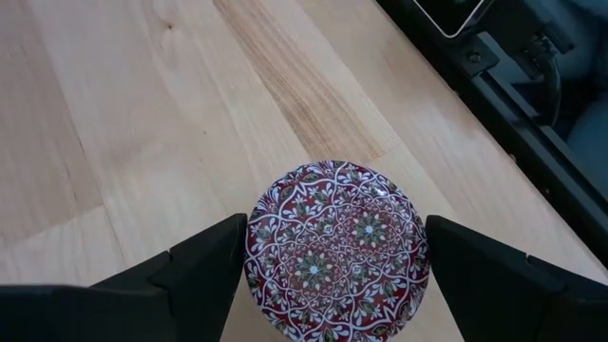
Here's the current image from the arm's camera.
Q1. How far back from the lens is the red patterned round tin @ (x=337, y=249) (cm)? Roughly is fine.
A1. 10 cm

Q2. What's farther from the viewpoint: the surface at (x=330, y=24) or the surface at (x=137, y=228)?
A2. the surface at (x=330, y=24)

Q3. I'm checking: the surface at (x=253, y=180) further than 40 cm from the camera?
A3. no

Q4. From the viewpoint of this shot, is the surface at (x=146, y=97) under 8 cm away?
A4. no

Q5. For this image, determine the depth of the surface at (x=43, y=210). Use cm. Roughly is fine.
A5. 14 cm

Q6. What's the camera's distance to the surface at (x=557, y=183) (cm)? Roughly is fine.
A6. 16 cm

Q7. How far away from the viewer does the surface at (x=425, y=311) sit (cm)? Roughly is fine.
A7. 13 cm

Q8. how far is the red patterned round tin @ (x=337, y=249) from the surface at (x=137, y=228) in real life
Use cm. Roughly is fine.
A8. 10 cm

